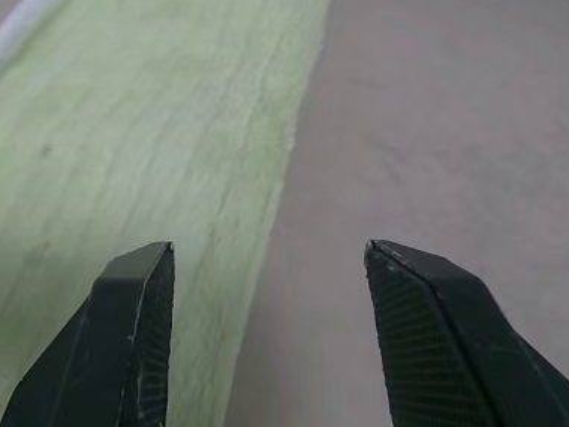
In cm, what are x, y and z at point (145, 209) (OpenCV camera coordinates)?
(-3.7, -0.1, 15.4)

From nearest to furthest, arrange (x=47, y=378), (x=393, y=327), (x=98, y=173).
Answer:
1. (x=47, y=378)
2. (x=393, y=327)
3. (x=98, y=173)

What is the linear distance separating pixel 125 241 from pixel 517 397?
0.342ft

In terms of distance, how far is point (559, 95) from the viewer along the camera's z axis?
0.743ft

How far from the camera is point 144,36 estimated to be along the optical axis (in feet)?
0.676

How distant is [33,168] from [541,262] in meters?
0.145

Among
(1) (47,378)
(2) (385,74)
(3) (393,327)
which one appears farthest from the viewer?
(2) (385,74)

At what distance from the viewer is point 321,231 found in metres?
0.166

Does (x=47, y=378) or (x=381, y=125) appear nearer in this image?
(x=47, y=378)

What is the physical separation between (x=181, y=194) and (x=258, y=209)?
2.2cm

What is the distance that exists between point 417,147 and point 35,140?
121 millimetres

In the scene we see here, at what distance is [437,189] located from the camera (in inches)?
7.44

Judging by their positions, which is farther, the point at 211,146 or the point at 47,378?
the point at 211,146

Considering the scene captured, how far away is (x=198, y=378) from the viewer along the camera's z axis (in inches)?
4.86

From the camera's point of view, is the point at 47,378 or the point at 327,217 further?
the point at 327,217

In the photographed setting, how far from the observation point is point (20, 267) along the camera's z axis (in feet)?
0.465

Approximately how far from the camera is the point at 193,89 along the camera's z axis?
0.190m

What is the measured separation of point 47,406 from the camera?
0.061 metres

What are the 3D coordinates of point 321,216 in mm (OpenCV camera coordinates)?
(10, 1, 171)

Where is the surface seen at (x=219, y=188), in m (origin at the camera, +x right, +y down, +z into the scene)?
(-0.018, -0.007, 0.165)

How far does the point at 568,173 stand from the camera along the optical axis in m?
0.200

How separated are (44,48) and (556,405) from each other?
189mm

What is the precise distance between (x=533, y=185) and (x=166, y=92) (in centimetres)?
12.0
